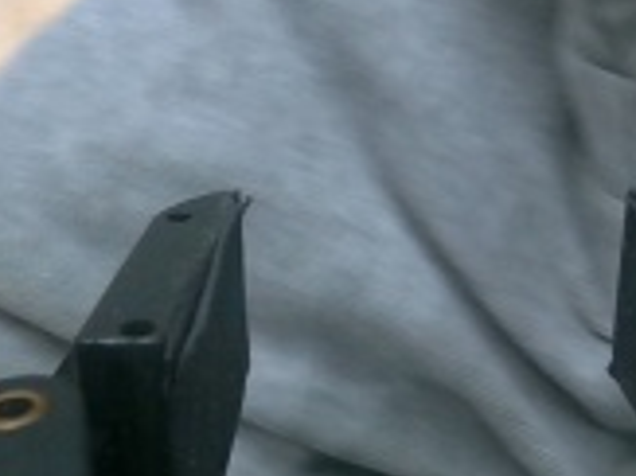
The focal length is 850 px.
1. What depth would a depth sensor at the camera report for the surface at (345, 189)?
15.4 centimetres.
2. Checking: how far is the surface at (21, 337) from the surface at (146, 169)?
3.5 centimetres.
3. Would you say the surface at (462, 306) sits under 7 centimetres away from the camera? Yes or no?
No.
